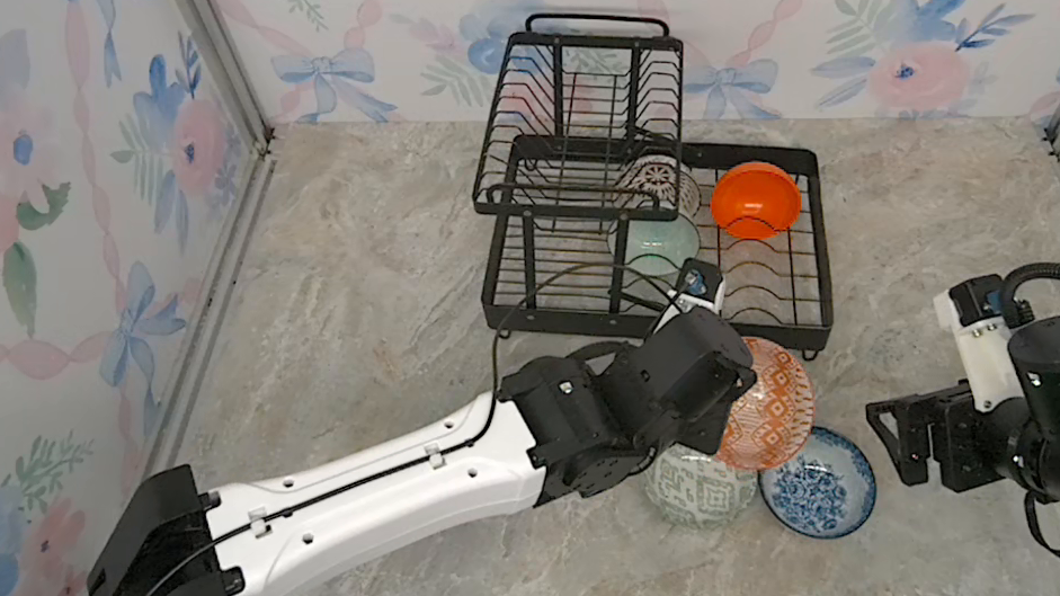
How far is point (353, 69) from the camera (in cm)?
118.4
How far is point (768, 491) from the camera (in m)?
0.868
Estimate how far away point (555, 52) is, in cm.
101.2
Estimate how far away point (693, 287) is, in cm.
65.3
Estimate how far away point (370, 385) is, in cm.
97.5
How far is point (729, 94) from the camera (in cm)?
123.0
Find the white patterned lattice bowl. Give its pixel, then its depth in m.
(649, 192), 0.805 m
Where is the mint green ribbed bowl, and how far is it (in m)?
(657, 249), 1.064 m
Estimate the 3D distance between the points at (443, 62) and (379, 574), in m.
0.665
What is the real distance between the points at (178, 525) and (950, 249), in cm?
95.8
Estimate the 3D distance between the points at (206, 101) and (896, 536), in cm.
100.8
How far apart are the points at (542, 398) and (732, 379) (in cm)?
12.9
